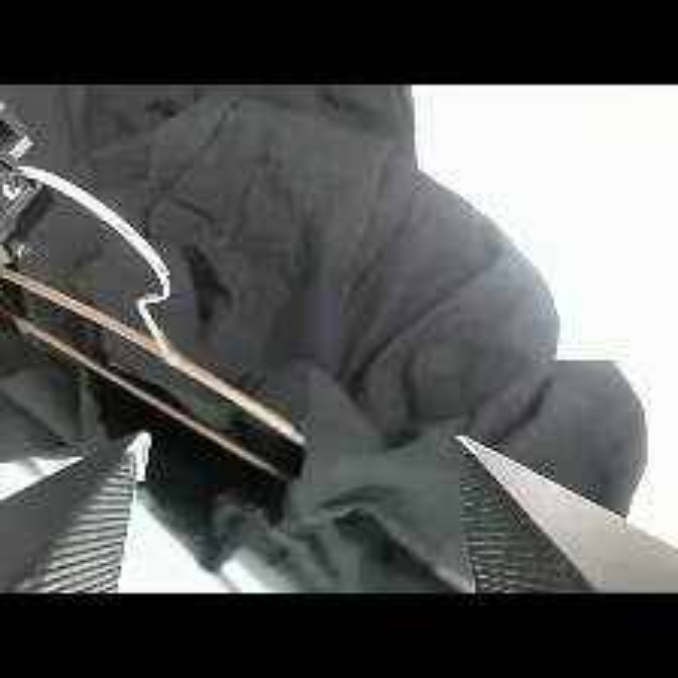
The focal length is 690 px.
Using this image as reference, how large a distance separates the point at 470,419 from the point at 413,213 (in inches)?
5.69

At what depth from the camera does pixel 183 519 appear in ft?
1.599

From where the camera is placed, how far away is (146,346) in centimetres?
45.5

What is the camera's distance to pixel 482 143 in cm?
50.6

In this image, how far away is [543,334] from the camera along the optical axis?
0.464m

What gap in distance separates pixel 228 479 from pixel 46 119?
295 mm

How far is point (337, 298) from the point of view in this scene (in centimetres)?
47.0

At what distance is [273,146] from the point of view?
47.7cm

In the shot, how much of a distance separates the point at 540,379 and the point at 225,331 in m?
0.214

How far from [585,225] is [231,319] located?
26.1 centimetres

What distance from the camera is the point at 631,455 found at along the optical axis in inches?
18.43

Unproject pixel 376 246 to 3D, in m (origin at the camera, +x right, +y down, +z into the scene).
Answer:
(0.056, -0.088, 0.469)

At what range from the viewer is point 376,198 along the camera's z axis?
47.3 cm

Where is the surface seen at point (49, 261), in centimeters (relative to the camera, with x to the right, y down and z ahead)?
(-17.1, -8.0, 48.7)

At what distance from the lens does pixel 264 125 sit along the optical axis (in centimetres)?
47.7

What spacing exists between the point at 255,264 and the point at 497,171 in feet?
0.624

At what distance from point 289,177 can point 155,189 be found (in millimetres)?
92

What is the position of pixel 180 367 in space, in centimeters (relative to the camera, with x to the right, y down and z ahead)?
(-7.3, -0.5, 44.6)
